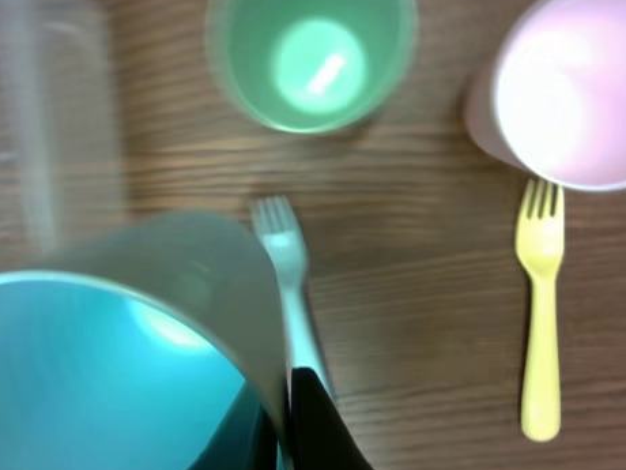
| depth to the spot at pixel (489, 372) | 28 cm |
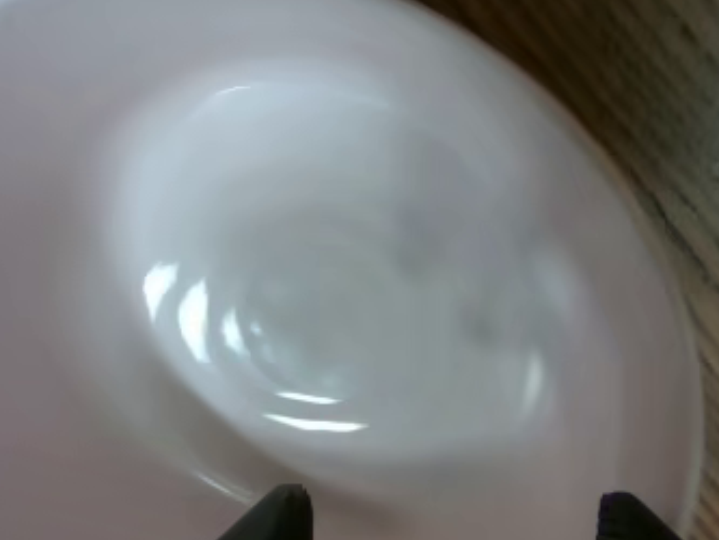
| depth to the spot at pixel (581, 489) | 13 cm |
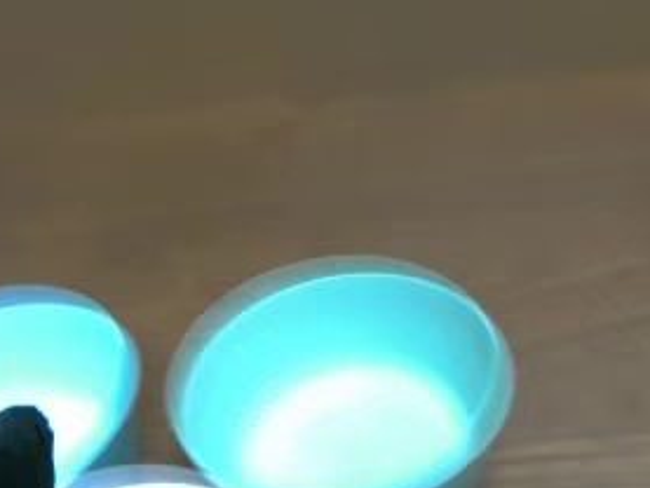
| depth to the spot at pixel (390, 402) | 33 cm |
